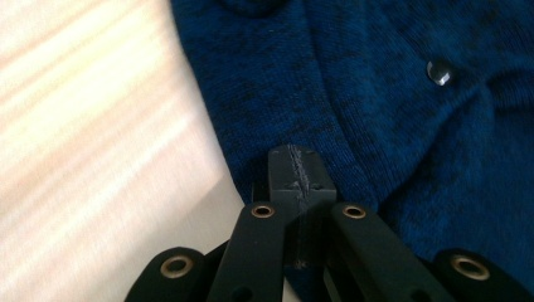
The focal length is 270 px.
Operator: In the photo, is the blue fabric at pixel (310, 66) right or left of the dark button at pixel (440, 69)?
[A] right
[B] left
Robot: B
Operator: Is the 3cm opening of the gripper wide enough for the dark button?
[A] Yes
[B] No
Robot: A
